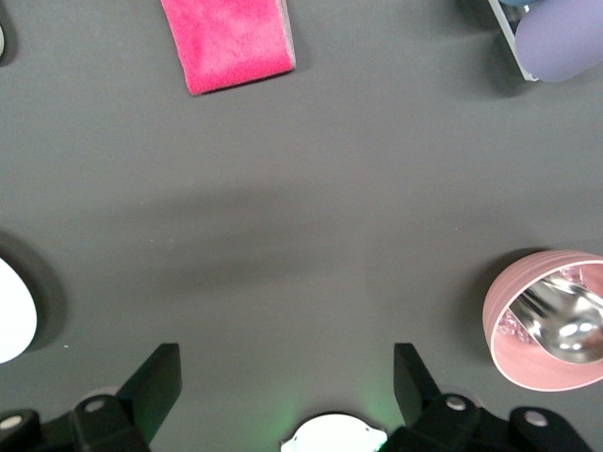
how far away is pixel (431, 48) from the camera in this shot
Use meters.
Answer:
0.396
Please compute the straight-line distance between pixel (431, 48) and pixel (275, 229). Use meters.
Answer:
0.278
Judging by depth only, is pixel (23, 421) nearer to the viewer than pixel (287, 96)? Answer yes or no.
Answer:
Yes.
